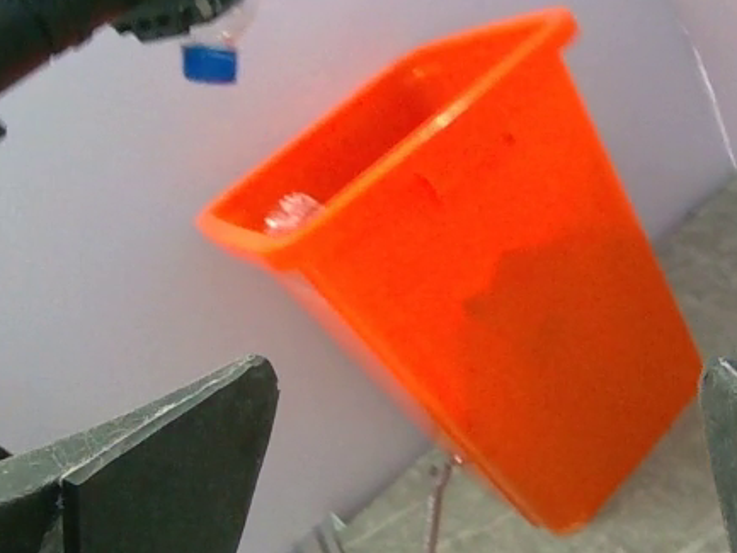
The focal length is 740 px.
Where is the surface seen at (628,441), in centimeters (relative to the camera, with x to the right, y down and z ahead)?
(23.6, 15.1, 64.2)

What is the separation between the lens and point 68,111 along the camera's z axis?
28.66 inches

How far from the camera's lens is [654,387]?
2.116 feet

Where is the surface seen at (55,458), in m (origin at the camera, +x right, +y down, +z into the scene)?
(-0.038, 0.023, 0.101)

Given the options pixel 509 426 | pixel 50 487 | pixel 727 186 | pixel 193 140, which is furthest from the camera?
pixel 727 186

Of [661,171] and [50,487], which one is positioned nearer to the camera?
[50,487]

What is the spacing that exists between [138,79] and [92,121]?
5.7 cm

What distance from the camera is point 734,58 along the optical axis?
834 mm

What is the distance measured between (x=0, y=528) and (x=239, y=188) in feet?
2.22

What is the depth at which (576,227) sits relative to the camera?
1.891ft

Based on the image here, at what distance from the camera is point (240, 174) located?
78.1 centimetres

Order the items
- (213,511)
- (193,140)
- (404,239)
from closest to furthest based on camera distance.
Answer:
(213,511) < (404,239) < (193,140)

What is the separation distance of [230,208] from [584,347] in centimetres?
36.0

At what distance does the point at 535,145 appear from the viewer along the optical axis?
0.55 metres

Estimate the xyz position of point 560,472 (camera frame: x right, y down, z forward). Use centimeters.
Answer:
(16.6, 17.0, 61.9)

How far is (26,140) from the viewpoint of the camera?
724 millimetres

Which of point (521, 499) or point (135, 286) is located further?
point (135, 286)

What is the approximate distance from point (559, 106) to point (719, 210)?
46.0 centimetres

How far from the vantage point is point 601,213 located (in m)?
0.59

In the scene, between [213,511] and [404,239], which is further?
[404,239]

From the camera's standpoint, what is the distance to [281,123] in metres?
0.78

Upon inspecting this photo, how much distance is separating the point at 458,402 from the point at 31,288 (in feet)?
1.39

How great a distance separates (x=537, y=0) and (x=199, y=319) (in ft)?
1.67
